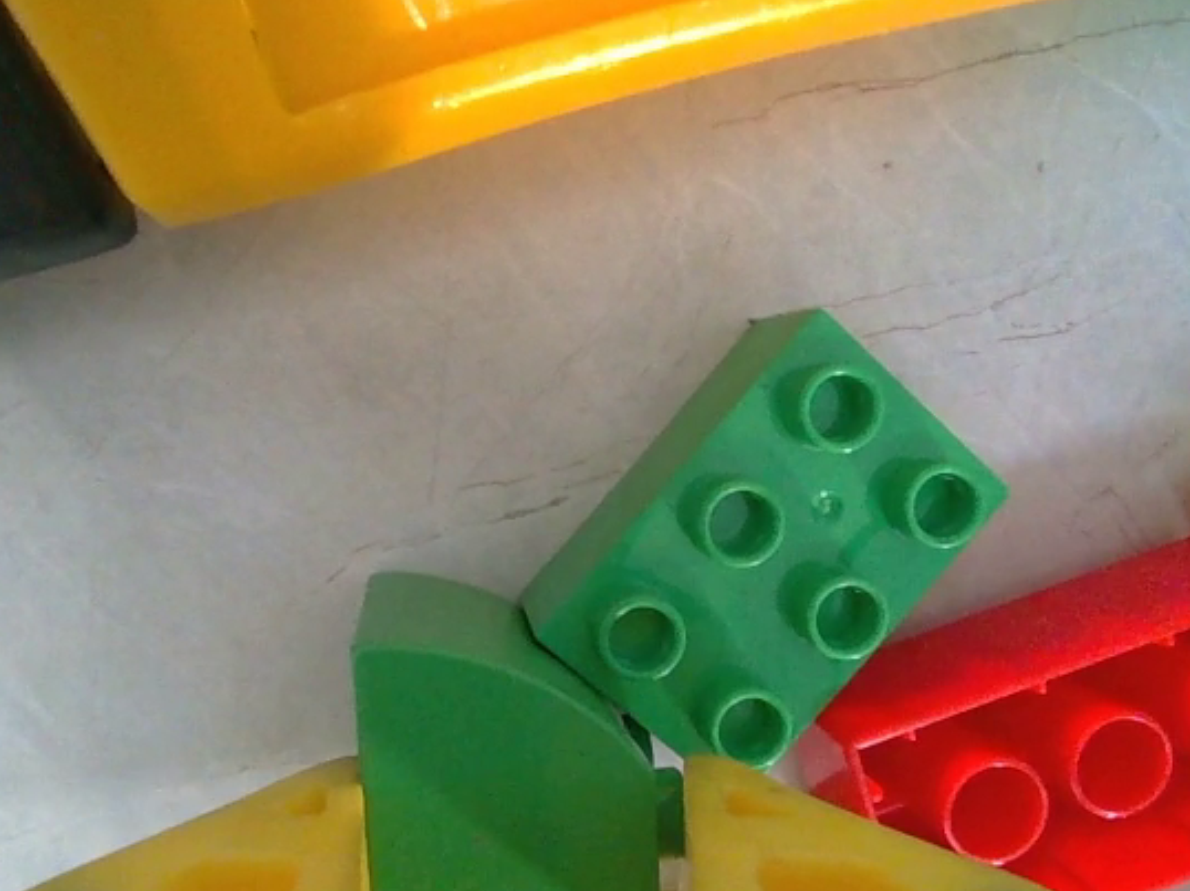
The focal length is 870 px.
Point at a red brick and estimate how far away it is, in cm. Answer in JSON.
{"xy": [1065, 715], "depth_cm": 10.0}
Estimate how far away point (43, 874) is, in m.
0.112
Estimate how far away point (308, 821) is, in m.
0.075
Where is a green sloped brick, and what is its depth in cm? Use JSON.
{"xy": [489, 759], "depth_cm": 8.3}
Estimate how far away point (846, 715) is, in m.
0.100
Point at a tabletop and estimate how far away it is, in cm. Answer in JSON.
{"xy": [158, 505], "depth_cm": 10.8}
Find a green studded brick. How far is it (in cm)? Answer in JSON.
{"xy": [766, 538], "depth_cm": 9.3}
